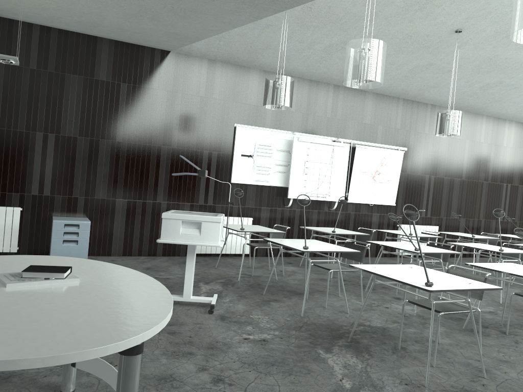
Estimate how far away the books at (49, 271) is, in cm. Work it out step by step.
Edge pixels: (21, 271), (70, 272)
Real size ≈ 22.4 cm
Size in the image = √((70 − 21)² + (272 − 271)²) = 49 px
Focal length ≈ 450 px
Distance from the camera = focal length × real size / size in the image = 450 × 22.4 / 49 = 205.7 cm
